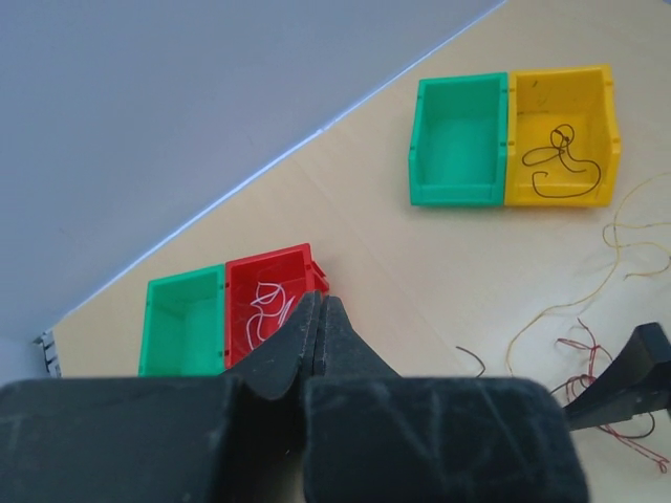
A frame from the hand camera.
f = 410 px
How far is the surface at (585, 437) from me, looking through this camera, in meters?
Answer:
0.421
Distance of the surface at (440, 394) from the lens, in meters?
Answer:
0.033
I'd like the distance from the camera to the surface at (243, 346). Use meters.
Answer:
0.527
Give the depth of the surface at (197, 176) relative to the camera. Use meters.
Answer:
0.654
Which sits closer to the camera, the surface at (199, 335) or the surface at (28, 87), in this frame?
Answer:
surface at (28, 87)
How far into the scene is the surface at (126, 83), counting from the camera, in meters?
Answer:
0.498
